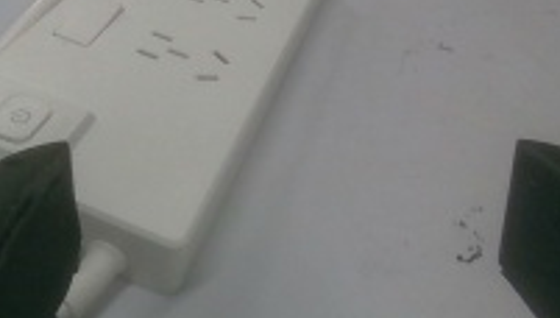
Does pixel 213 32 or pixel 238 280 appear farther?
pixel 213 32

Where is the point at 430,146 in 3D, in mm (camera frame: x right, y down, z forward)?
(61, -5, 252)

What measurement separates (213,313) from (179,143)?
5.2cm

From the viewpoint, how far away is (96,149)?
0.17 m

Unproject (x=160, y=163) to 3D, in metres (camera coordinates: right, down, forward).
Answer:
(-0.036, 0.001, 0.177)

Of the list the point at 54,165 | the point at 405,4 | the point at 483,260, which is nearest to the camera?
the point at 54,165

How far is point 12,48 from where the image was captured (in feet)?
0.64

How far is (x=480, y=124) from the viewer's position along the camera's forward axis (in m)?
0.27

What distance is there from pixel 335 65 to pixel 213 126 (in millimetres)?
100

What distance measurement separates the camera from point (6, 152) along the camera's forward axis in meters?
0.16

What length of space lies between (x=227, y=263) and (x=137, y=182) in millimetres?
39

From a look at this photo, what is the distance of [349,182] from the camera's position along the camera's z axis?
8.89 inches

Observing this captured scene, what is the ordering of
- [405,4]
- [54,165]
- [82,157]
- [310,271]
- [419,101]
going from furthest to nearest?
1. [405,4]
2. [419,101]
3. [310,271]
4. [82,157]
5. [54,165]

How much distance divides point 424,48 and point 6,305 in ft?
0.88

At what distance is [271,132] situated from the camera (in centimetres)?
23.4

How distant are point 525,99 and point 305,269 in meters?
0.16

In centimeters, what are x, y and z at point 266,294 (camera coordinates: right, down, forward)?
(-0.5, 4.0, 18.3)

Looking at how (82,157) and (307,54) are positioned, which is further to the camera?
(307,54)

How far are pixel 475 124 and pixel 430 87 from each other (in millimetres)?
26

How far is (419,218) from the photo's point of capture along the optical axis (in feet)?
0.73

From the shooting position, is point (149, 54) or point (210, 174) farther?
point (149, 54)

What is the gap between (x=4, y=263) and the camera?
0.07 m

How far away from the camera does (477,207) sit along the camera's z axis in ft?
0.77
